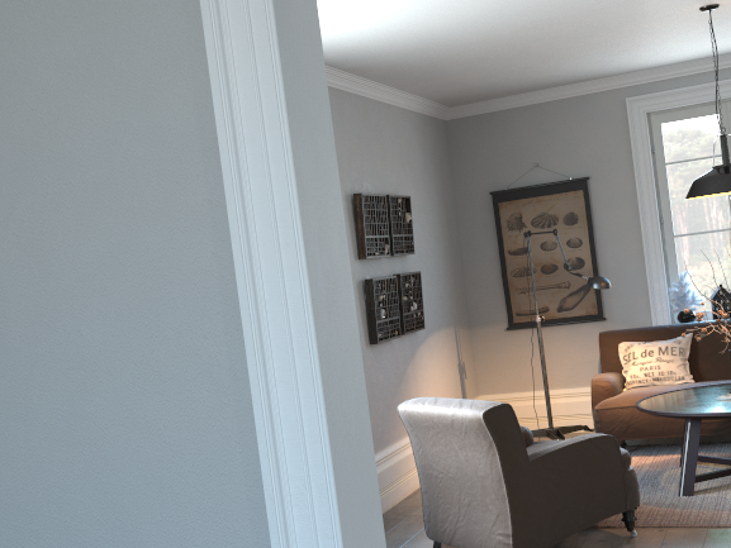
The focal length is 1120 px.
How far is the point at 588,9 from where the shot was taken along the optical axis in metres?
6.29

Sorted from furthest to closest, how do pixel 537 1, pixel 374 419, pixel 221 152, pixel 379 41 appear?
pixel 374 419
pixel 379 41
pixel 537 1
pixel 221 152

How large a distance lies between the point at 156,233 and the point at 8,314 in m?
0.40

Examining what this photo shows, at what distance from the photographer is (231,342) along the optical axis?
2.13 meters

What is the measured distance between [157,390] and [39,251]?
0.39 m

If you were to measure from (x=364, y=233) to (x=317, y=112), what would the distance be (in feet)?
16.0

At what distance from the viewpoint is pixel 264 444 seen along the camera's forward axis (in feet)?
6.81

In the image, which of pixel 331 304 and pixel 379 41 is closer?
pixel 331 304

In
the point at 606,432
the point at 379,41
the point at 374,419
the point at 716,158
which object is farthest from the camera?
the point at 716,158

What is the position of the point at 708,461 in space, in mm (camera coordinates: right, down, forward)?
(2098, 1155, 7054)

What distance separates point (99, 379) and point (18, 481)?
0.31 metres

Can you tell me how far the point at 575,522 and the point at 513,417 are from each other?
62cm

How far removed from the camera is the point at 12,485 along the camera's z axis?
7.64 ft

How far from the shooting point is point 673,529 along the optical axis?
5734mm

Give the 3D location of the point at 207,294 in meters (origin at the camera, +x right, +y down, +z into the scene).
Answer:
(-0.31, 0.04, 2.15)

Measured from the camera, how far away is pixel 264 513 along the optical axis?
2.13 metres

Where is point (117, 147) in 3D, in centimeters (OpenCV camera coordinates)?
(-49, -25, 220)

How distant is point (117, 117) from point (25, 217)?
0.98 ft

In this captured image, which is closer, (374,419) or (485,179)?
(374,419)

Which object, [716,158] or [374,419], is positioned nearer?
[374,419]

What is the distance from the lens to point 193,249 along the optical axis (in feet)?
7.07

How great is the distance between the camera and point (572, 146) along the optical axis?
9092 mm

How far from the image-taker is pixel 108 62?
7.22 ft
